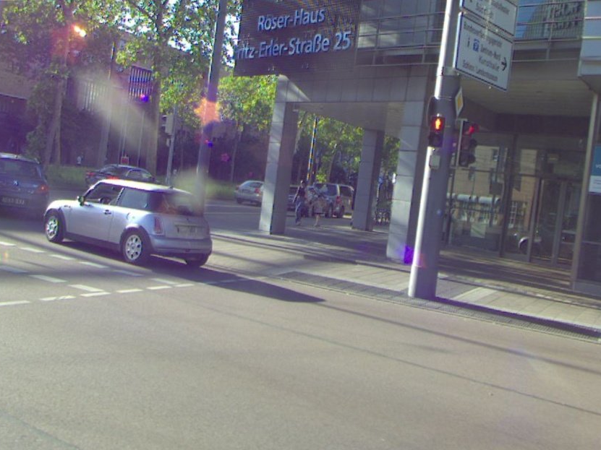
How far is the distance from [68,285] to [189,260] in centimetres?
392

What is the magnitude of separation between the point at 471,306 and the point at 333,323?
4259 millimetres

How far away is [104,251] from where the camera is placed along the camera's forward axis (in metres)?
13.9

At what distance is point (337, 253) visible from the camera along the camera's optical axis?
1820 centimetres

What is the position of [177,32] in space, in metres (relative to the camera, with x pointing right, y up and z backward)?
(-7.13, 10.68, -40.54)

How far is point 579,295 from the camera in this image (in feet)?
50.3

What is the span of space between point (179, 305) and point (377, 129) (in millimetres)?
18120

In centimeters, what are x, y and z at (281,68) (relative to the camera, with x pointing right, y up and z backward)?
(-52, 415, -1950)

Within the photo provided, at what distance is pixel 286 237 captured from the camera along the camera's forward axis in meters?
21.2

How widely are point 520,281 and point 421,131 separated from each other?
4.16 m

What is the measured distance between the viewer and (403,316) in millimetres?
10940

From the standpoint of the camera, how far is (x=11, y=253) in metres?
11.5

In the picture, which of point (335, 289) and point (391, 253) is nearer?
point (335, 289)

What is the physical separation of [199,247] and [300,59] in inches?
316

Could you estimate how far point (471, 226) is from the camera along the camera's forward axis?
1146 inches

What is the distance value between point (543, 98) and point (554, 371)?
11519mm

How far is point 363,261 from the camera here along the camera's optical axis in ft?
56.5

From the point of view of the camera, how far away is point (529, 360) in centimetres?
872

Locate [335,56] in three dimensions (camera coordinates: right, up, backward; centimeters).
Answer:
(89, 411, -1795)

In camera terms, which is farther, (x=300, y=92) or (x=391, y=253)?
(x=300, y=92)

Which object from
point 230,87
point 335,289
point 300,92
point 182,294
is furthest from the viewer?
point 230,87

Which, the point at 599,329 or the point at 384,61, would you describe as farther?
the point at 384,61

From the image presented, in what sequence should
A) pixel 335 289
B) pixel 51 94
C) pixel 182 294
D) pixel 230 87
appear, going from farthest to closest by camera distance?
pixel 230 87
pixel 51 94
pixel 335 289
pixel 182 294
